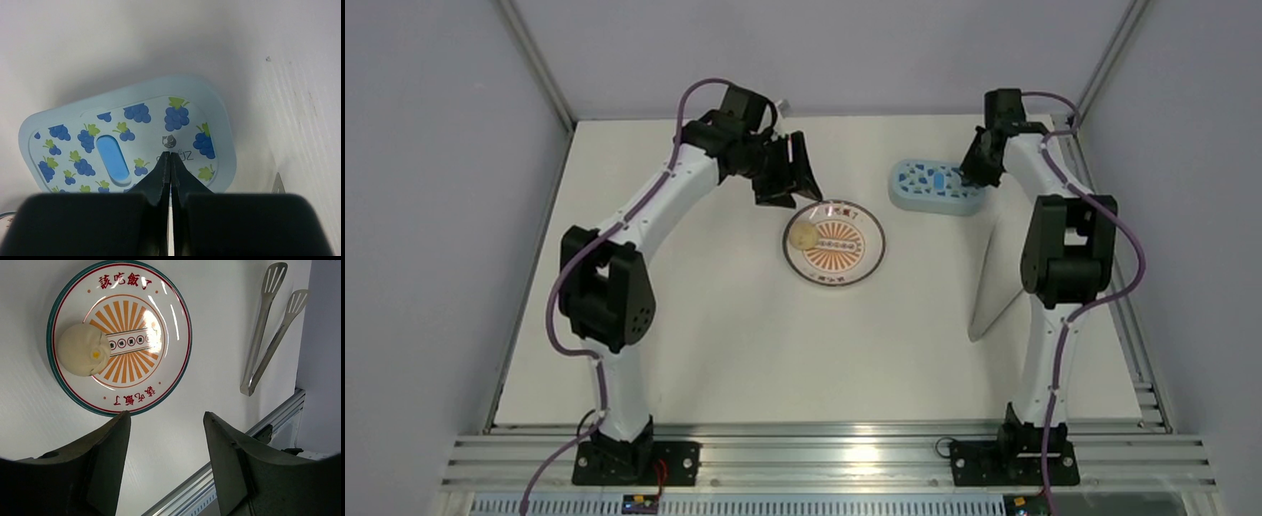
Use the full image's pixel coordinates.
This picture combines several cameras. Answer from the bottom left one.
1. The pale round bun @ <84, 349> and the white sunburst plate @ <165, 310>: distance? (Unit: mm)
136 mm
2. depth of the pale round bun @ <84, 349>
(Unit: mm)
218 mm
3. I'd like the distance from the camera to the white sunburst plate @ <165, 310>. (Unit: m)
0.297 m
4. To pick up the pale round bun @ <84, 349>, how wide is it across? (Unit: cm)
5.5 cm
